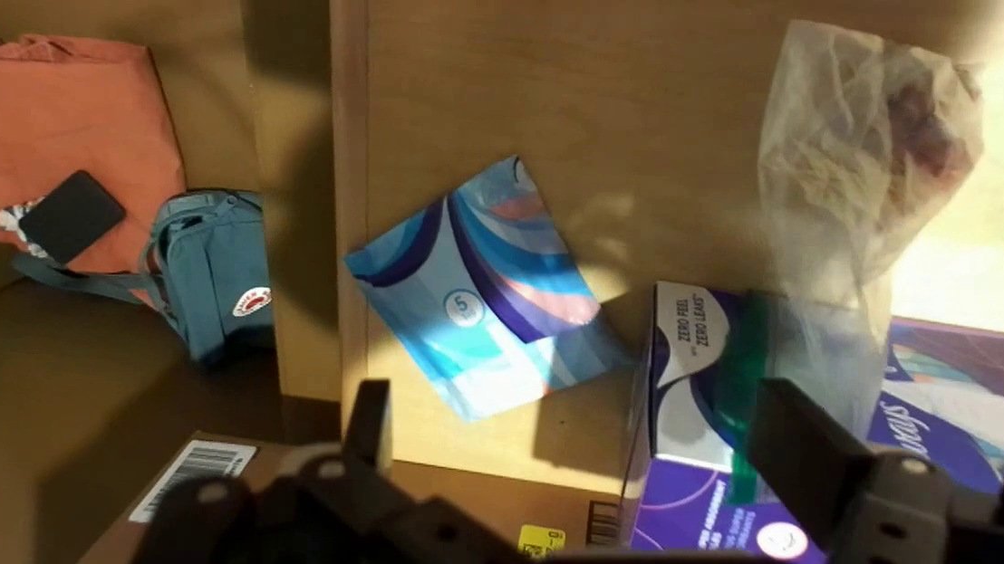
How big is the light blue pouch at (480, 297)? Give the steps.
Actual size ~ 12.8 cm
Opposite edges: (429, 205), (537, 399)
Size in pixels = sqrt((537 - 429)**2 + (399 - 205)**2) = 222 px
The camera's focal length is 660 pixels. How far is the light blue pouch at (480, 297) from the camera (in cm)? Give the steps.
Depth = focal length * actual size / size in pixels = 660 * 12.8 / 222 = 38.1 cm
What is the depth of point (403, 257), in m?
0.360
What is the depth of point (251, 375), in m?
0.766
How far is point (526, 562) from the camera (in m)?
0.086
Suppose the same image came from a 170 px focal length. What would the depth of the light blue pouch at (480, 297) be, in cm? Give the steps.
Depth = focal length * actual size / size in pixels = 170 * 12.8 / 222 = 9.8 cm
